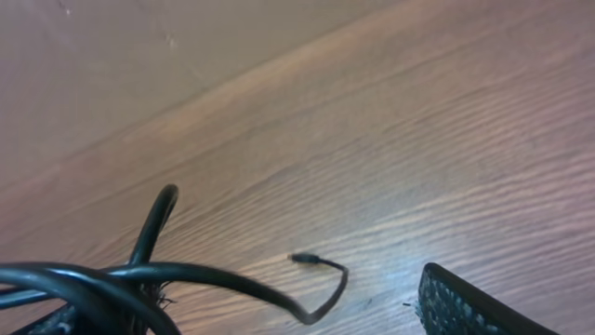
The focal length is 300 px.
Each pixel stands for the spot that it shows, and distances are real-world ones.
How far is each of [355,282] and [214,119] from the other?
0.370 metres

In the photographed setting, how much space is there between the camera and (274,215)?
1.289 feet

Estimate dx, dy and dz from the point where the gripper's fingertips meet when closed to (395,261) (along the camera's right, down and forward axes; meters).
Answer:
(0.104, 0.064, 0.216)

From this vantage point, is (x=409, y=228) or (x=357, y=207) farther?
(x=357, y=207)

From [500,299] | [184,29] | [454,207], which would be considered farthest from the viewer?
[184,29]

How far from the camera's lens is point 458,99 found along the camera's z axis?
38.5 cm

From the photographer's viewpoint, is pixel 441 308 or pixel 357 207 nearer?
pixel 441 308

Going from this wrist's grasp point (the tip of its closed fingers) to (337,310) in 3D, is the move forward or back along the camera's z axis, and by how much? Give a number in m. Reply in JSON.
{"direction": "forward", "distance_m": 0.212}

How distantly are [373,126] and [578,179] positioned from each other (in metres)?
0.218

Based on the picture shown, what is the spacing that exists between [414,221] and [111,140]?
0.614 m

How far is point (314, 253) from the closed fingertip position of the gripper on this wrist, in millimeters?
261

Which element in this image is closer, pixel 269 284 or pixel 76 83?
pixel 269 284

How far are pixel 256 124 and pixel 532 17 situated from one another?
42.1cm

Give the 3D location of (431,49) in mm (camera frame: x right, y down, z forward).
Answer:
(203, -172, 444)

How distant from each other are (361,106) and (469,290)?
0.383 meters

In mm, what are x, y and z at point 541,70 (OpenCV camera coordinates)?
(300, -116, 364)

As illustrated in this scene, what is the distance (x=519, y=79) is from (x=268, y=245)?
1.215 ft

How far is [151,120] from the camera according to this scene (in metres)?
0.618

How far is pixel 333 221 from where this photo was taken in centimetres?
36.0

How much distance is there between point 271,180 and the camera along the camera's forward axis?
424 millimetres

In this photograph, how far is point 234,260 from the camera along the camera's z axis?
1.245 feet

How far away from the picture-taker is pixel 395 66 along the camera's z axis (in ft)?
1.484

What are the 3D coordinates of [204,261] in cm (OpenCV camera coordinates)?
(-11.7, 12.5, 39.4)

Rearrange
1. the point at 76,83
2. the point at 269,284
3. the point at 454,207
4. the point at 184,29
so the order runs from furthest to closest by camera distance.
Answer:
the point at 76,83, the point at 184,29, the point at 269,284, the point at 454,207

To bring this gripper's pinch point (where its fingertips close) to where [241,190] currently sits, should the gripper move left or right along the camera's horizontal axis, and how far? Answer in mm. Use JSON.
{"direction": "left", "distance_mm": 77}

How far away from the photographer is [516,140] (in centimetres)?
33.0

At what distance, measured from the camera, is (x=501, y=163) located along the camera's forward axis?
0.324 m
